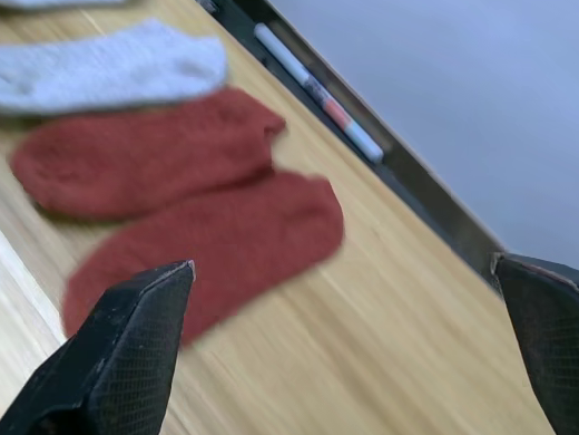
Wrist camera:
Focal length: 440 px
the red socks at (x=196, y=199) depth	0.30 metres
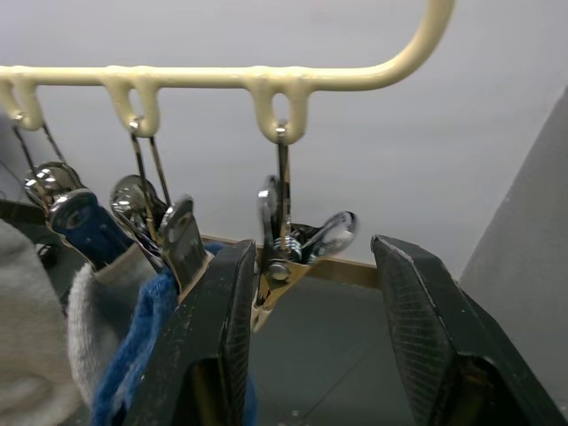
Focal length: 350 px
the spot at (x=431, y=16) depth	0.10 metres
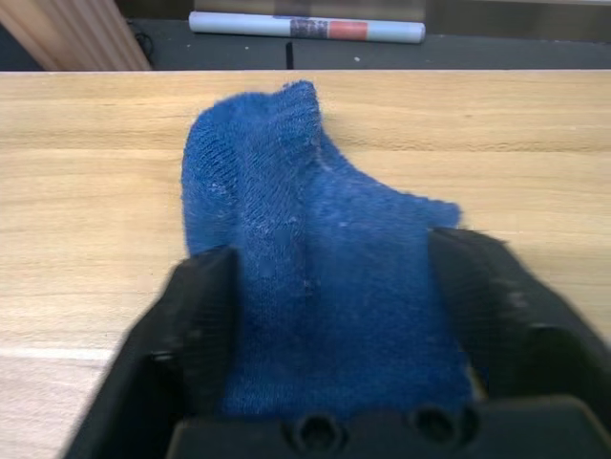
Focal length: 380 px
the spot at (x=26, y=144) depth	0.14 metres
